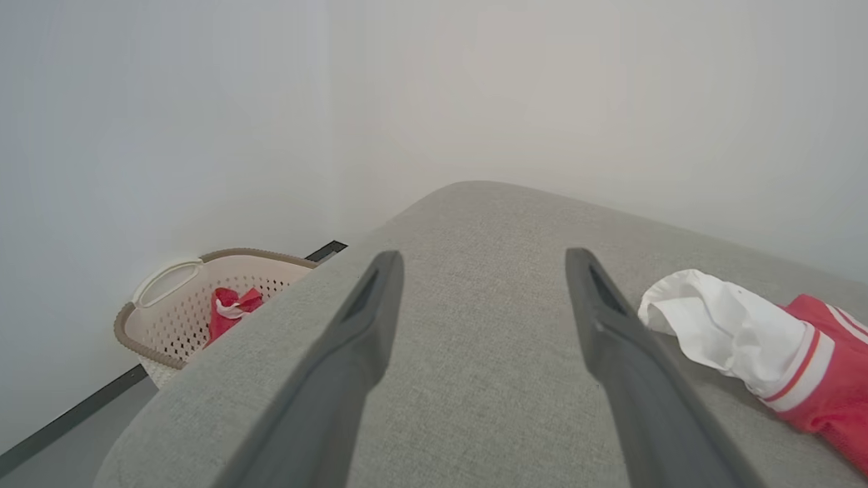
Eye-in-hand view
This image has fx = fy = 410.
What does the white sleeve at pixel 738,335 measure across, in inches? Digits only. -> 2.2
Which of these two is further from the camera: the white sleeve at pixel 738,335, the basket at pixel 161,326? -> basket
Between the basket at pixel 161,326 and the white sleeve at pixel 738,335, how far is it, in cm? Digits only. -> 70.5
